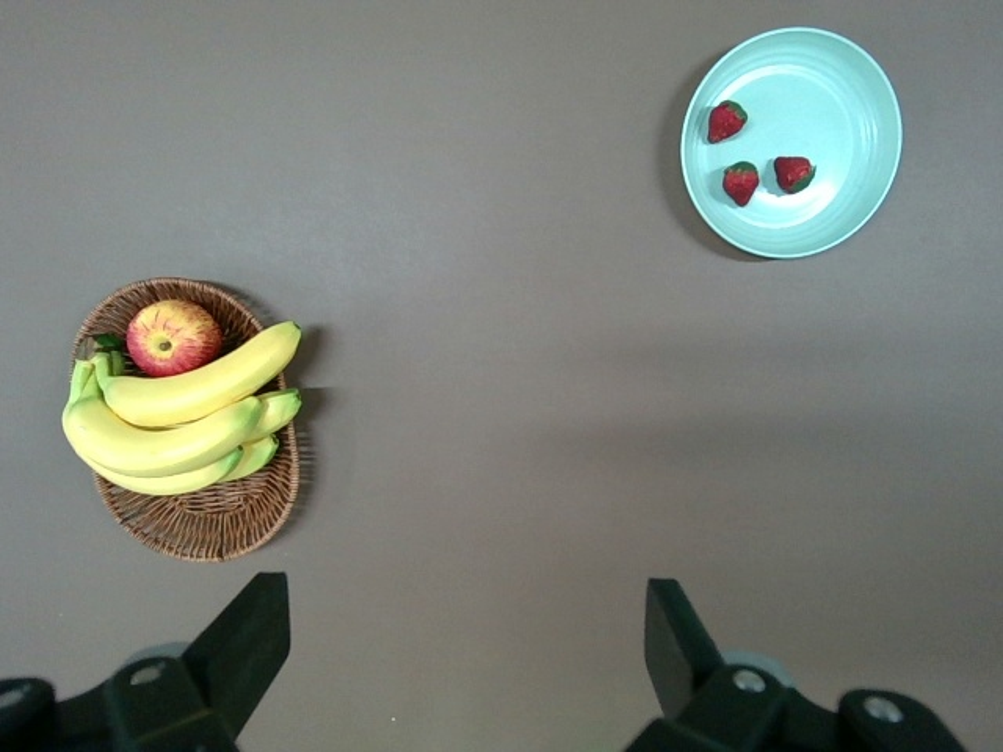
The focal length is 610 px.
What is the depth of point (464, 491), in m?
0.617
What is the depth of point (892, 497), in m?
0.616
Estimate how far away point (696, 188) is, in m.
0.557
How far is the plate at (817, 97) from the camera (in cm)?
51.6
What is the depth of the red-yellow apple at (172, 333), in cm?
52.8
